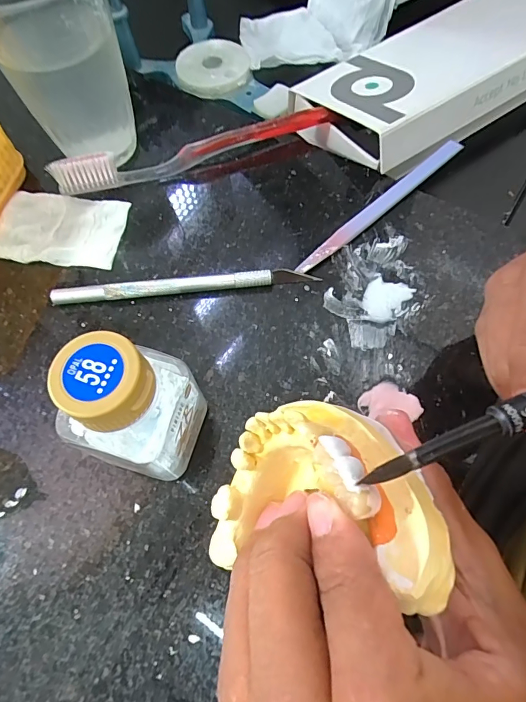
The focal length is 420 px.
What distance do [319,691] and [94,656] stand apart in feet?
0.38

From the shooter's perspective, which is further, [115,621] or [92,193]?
[92,193]

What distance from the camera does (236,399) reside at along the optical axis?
19.9 centimetres

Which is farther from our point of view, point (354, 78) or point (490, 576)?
point (354, 78)

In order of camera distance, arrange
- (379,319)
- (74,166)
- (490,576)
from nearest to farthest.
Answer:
1. (490,576)
2. (379,319)
3. (74,166)

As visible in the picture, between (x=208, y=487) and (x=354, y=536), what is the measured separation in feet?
0.31

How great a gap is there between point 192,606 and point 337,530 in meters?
0.10

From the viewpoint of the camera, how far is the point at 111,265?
0.23 meters

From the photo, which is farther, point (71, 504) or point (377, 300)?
point (377, 300)

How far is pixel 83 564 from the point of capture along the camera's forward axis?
0.17 meters

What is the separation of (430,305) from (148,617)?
0.621ft

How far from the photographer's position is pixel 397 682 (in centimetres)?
7.7

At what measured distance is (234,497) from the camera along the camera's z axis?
133 mm

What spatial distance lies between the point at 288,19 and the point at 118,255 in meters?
0.25

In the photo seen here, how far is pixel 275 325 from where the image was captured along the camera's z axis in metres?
0.21

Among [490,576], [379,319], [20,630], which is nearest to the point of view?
[490,576]

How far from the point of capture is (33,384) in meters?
0.21

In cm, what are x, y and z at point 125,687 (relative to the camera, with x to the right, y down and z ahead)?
(-5.1, 12.4, 15.5)

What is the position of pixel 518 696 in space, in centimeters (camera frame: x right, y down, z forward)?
(5.6, 7.6, 9.2)

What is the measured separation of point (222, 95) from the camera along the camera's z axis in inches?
12.00

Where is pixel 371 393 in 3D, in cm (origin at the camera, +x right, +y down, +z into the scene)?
(5.1, 2.0, 19.6)

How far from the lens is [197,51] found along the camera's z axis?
0.32 metres

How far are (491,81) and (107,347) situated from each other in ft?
0.91
